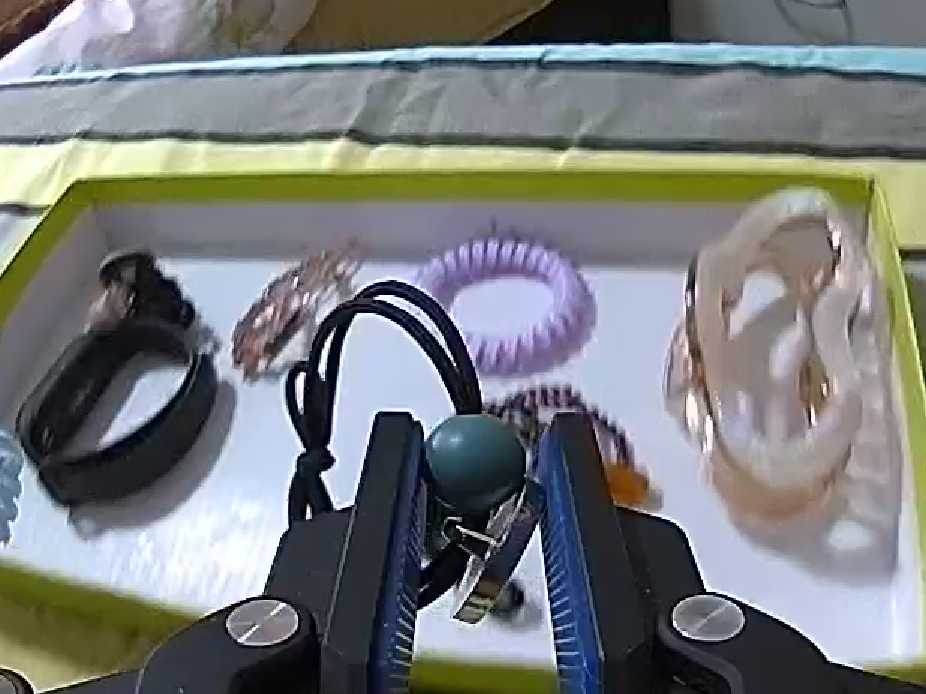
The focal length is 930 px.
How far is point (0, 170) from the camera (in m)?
0.40
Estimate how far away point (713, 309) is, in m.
0.22
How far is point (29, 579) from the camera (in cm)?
20.2
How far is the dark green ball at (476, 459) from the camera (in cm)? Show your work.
True span ≈ 1.3 cm
Endpoints: (476, 414), (476, 516)
Apparent span = 516 - 414 = 102 px
Depth = focal length * true span / apparent span = 930 * 1.3 / 102 = 11.9 cm
